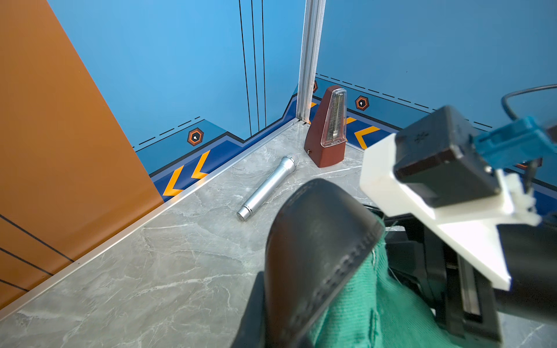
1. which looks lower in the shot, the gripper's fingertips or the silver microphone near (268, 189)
the gripper's fingertips
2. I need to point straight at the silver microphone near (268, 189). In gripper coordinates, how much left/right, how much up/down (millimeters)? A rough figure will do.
10 to the left, then 176 down
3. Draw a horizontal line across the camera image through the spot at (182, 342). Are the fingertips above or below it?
above
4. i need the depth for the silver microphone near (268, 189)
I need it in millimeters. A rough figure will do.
498
